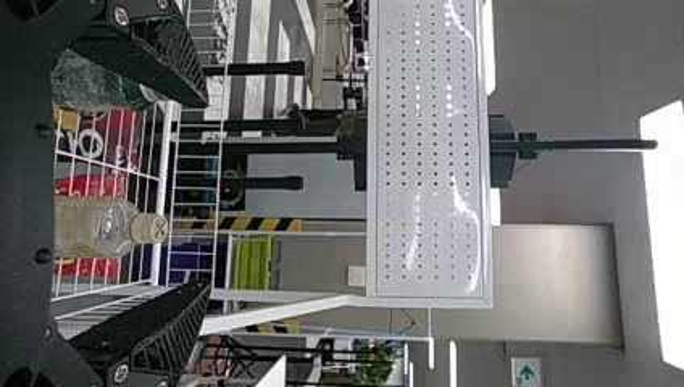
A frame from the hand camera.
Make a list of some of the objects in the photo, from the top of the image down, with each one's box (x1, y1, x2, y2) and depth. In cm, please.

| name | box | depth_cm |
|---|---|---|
| white perforated panel | [369, 0, 489, 298] | 55.8 |
| green plastic bottle | [52, 50, 161, 111] | 35.5 |
| red package | [58, 110, 144, 171] | 57.5 |
| red package | [55, 174, 127, 198] | 58.6 |
| clear plastic bottle | [55, 197, 168, 258] | 33.4 |
| green plastic crate | [234, 237, 274, 290] | 189.1 |

